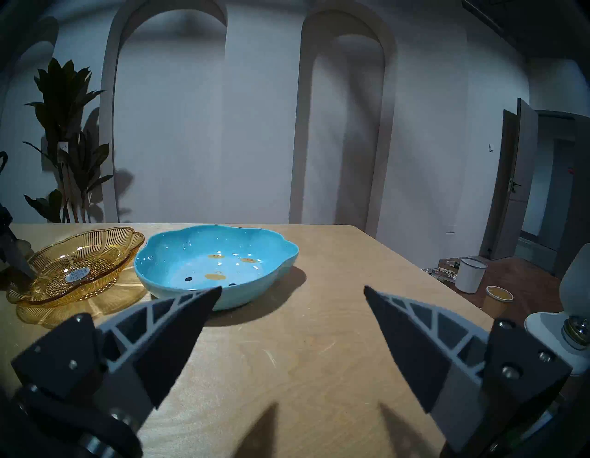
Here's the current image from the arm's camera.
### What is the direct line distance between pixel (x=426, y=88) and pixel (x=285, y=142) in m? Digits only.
1.31

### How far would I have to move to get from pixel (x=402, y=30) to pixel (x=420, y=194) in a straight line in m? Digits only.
1.38

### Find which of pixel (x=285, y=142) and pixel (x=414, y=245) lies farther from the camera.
pixel (x=414, y=245)

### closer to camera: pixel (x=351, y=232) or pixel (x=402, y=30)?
pixel (x=351, y=232)

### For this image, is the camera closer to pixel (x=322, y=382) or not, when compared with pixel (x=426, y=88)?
yes

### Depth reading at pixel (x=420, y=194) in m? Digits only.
1.93

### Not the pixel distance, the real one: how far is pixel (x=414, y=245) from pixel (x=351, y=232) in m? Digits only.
1.77

